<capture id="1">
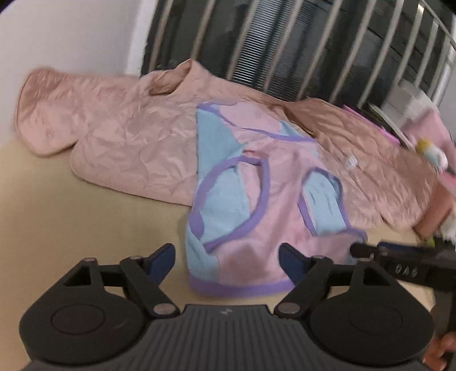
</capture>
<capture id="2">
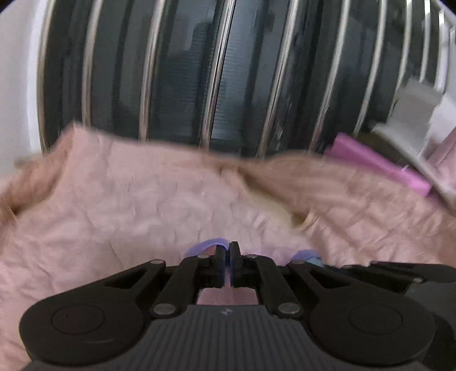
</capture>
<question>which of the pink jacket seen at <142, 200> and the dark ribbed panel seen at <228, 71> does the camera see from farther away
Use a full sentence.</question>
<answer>Comparing the pink jacket seen at <142, 200> with the dark ribbed panel seen at <228, 71>, the object at greater depth is the dark ribbed panel.</answer>
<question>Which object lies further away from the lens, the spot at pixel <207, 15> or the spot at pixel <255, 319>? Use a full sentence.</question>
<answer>Of the spot at pixel <207, 15> and the spot at pixel <255, 319>, the camera is farther from the spot at pixel <207, 15>.</answer>
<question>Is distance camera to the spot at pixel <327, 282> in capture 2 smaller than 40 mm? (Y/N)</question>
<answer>N</answer>
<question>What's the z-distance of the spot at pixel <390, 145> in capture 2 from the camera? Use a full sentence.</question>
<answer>From where the picture was taken, the spot at pixel <390, 145> in capture 2 is about 396 mm away.</answer>
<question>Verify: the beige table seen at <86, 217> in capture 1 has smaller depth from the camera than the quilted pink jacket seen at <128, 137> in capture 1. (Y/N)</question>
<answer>Y</answer>
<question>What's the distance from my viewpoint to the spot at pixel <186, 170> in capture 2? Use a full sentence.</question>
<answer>The distance from the camera to the spot at pixel <186, 170> in capture 2 is 397 mm.</answer>
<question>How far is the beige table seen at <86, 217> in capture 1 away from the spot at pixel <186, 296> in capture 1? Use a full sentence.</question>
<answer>Between the beige table seen at <86, 217> in capture 1 and the spot at pixel <186, 296> in capture 1, the distance is 119 mm.</answer>
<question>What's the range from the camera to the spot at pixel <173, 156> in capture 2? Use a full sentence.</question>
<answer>Along the camera's viewing axis, the spot at pixel <173, 156> in capture 2 is 391 mm out.</answer>
